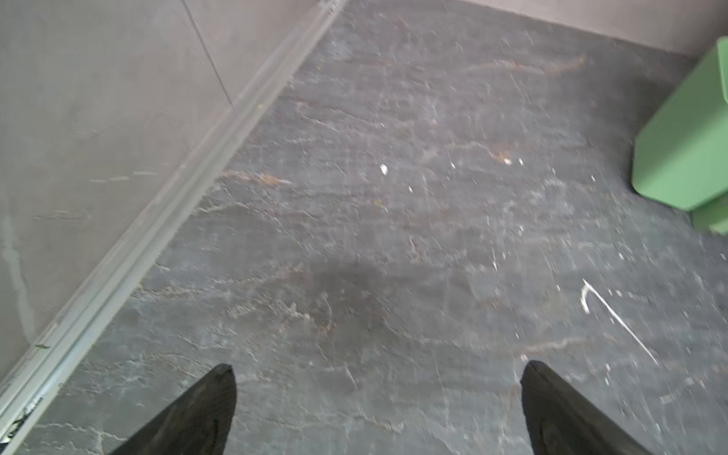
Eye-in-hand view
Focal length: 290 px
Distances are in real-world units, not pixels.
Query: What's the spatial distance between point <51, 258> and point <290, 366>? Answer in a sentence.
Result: They're about 9.0 inches apart.
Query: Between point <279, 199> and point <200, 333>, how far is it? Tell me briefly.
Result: Somewhere around 4.7 inches.
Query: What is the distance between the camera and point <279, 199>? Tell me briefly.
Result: Depth: 11.0 inches.
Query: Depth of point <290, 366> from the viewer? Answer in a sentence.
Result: The camera is 8.6 inches from point <290, 366>.
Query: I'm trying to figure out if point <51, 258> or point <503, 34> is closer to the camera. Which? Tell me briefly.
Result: Point <51, 258>.
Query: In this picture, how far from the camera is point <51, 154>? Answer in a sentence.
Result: I'd say 9.5 inches.
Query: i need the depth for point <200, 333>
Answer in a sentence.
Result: I'd say 9.0 inches.
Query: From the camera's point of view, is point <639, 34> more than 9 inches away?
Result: yes
